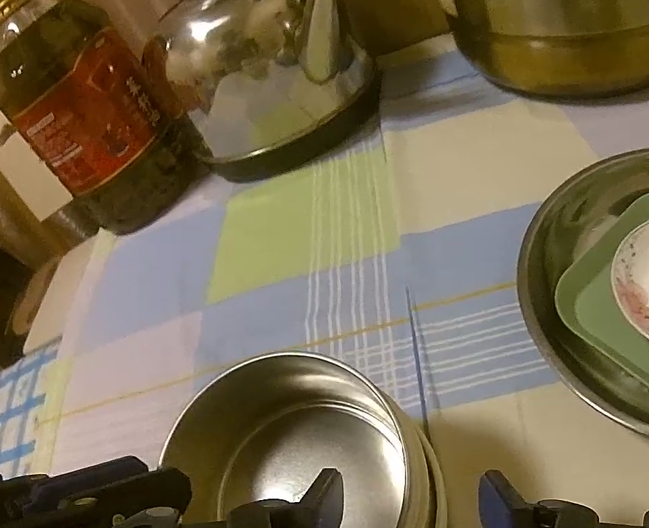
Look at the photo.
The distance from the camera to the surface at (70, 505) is 0.132 m.
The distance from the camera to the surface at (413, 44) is 0.609 m.
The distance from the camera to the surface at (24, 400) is 1.019 m.
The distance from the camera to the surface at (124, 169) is 0.538 m.
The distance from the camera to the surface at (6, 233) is 1.937 m.
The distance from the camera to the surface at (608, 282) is 0.275 m.
